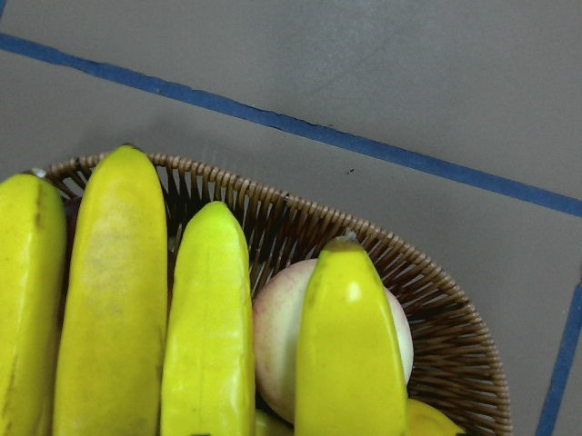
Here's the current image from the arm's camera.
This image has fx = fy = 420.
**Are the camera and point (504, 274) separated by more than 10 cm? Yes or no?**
Yes

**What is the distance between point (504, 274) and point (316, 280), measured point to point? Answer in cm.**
15.9

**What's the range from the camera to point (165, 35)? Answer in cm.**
26.2

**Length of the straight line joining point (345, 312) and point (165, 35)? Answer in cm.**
20.9

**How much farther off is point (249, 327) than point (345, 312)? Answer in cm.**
2.9

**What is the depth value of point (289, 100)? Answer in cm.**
26.0

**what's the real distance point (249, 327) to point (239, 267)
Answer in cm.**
2.6

